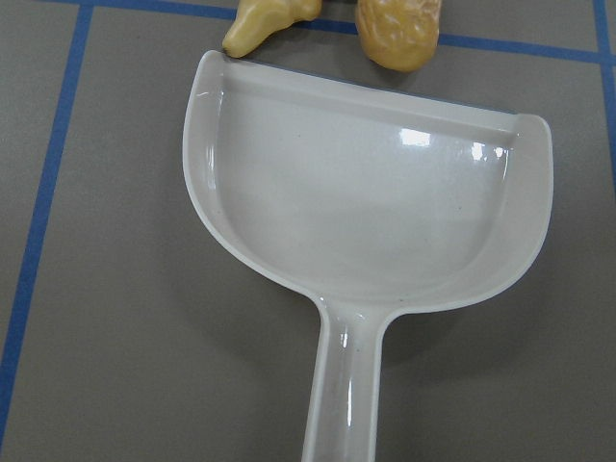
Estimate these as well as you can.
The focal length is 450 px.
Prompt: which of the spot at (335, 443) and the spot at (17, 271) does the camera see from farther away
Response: Looks like the spot at (17, 271).

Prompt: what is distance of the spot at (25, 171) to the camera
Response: Its depth is about 11.5 inches.

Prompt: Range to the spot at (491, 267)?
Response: The depth is 11.1 inches.

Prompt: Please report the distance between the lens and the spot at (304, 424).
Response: Around 10.6 inches.

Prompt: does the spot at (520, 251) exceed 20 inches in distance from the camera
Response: No

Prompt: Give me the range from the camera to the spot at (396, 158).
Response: It's 12.3 inches away.

